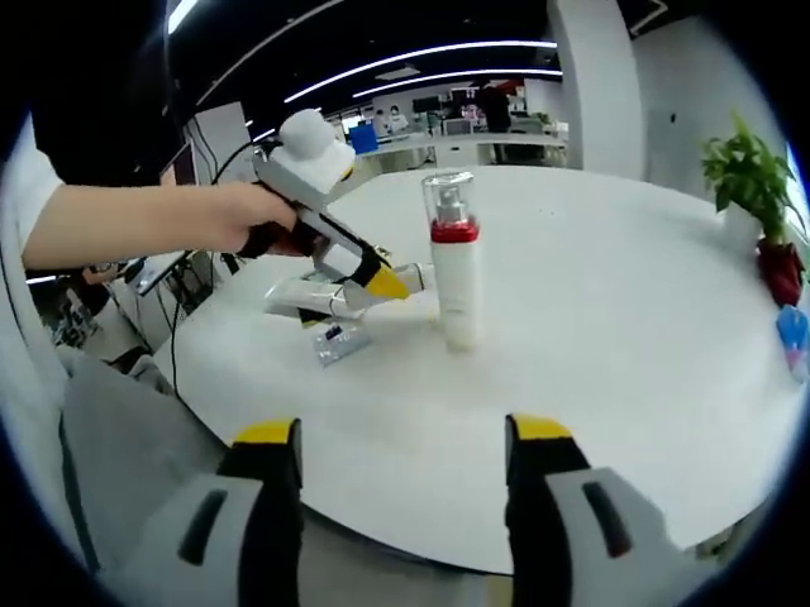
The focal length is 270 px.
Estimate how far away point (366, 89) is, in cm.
415.1
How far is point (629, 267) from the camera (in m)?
0.302
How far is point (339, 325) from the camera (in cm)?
33.3
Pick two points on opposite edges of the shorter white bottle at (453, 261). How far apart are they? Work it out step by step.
Physical size ≈ 3.7 cm
Opposite edges: (434, 264), (479, 258)
Size in pixels = √((479 - 434)² + (264 - 258)²) = 45 px
